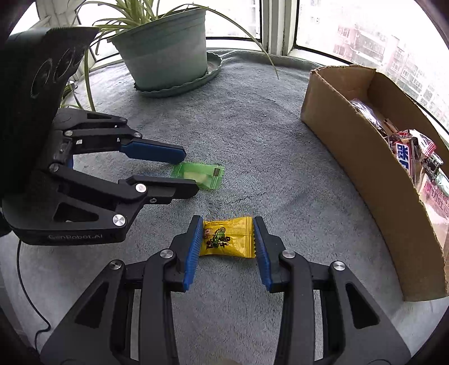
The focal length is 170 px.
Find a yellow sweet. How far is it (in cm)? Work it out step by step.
Location: (228, 238)
Endpoints: (227, 220), (227, 255)
Size in pixels = 255 - 220 = 35 px
Physical size ≈ 2.3 cm
Depth = focal length * physical size / size in pixels = 170 * 2.3 / 35 = 11.2 cm
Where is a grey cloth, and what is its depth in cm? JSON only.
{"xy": [252, 121], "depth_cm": 17.9}
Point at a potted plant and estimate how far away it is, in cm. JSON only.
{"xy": [165, 42], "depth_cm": 15.0}
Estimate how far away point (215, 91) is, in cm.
21.5
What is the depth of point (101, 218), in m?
0.07
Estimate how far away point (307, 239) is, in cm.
11.5
